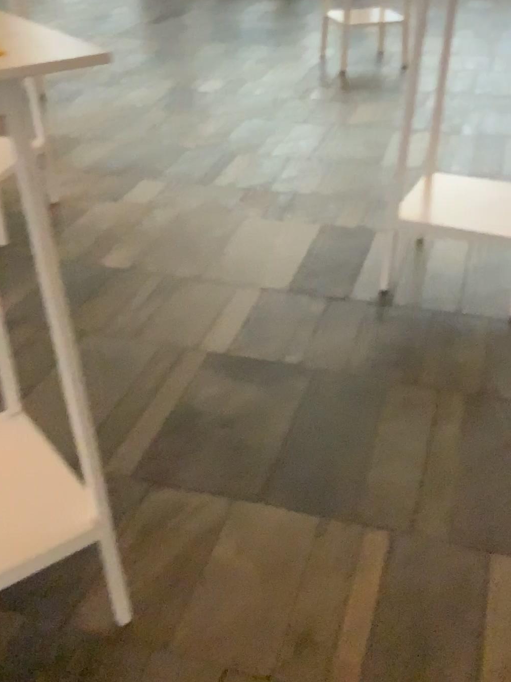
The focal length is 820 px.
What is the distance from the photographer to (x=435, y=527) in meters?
1.99

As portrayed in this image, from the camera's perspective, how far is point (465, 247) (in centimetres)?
323

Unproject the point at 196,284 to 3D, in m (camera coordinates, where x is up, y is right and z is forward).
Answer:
(0.21, -0.22, 3.02)

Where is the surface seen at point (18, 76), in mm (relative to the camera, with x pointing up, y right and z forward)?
(369, -332, 1122)

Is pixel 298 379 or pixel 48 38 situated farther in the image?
pixel 298 379

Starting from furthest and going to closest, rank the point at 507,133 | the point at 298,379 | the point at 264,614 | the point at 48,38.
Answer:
the point at 507,133 → the point at 298,379 → the point at 264,614 → the point at 48,38

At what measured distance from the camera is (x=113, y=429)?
2312 mm

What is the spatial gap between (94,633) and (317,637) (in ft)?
1.53

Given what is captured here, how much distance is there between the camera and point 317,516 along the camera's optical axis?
2.03 m

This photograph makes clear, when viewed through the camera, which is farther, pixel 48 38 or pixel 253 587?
pixel 253 587

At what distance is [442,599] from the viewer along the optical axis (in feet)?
5.94

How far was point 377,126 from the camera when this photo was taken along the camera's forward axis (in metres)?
4.52

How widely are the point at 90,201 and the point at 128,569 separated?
2.17 m

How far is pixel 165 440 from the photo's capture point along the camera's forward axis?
7.45ft

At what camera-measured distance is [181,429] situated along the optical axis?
2.31 m

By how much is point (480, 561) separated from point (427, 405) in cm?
58

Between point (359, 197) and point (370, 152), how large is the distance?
62 cm

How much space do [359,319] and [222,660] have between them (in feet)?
4.54

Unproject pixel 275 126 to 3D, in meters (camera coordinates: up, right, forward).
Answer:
(1.22, 0.12, 4.57)

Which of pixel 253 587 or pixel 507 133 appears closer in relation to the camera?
pixel 253 587

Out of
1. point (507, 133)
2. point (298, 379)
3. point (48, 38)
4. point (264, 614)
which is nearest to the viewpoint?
point (48, 38)

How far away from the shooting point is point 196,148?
427cm

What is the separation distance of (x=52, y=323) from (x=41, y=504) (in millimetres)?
462
